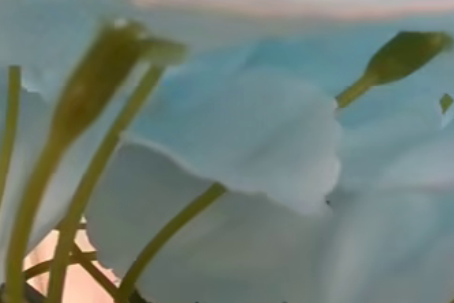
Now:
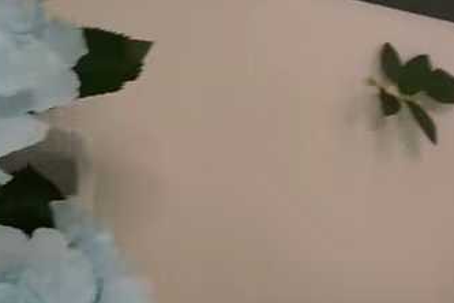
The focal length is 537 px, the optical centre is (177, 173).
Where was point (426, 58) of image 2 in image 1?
out of view
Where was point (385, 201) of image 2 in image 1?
out of view
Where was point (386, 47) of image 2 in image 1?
out of view
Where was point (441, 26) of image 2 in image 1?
out of view
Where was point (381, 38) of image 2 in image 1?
out of view
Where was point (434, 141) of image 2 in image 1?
out of view
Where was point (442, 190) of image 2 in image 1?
out of view
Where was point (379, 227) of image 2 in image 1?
out of view
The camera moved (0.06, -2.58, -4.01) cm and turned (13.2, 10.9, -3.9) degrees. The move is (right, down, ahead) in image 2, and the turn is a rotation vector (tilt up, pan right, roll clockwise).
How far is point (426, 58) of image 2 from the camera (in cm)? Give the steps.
Match in image 1: out of view, so can't triangulate
Estimated depth ~ 57.0 cm
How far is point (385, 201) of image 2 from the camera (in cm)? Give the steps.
Match in image 1: out of view, so can't triangulate
Estimated depth ~ 54.4 cm
